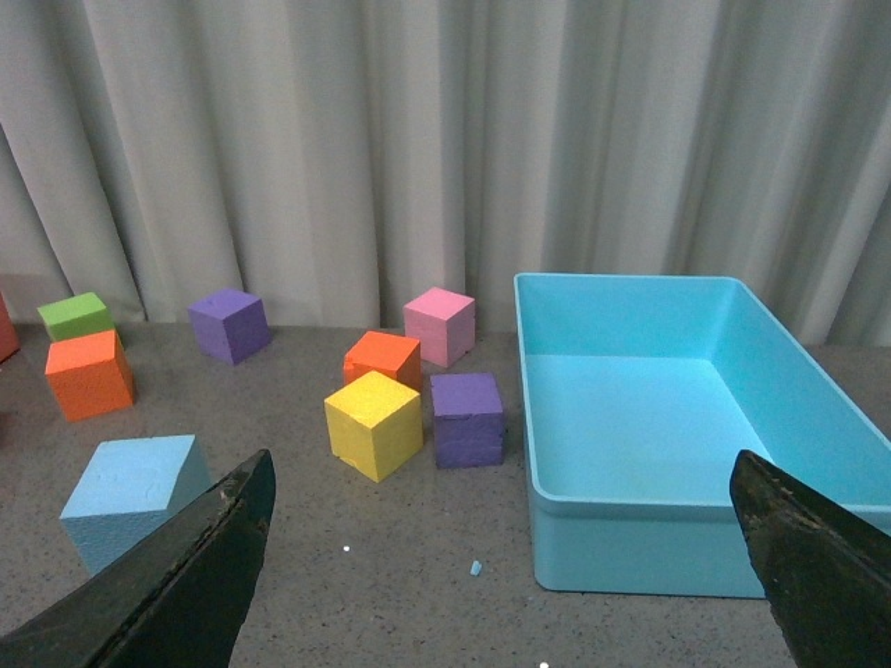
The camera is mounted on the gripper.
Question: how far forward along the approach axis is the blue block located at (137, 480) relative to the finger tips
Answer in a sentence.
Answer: That'd be 6.7 inches.

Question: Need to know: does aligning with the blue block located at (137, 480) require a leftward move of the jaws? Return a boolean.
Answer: true

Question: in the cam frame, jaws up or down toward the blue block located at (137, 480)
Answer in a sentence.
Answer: Shift down.

